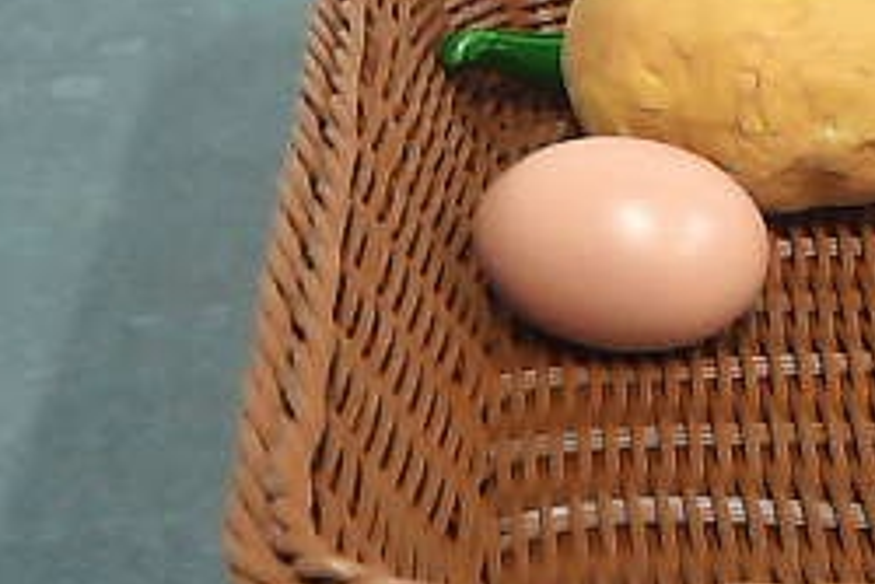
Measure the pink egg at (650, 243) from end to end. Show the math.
True size ≈ 5.9 cm
Opposite edges: (477, 243), (771, 243)
Apparent size = 771 - 477 = 294 px
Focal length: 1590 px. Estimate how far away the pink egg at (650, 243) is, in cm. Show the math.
Distance from the camera = focal length * true size / apparent size = 1590 * 5.9 / 294 = 31.9 cm
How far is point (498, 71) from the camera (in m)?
0.42
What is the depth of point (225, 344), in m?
0.36
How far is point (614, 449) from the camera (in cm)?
30.6
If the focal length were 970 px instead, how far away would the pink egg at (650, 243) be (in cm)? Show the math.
Distance from the camera = focal length * true size / apparent size = 970 * 5.9 / 294 = 19.5 cm
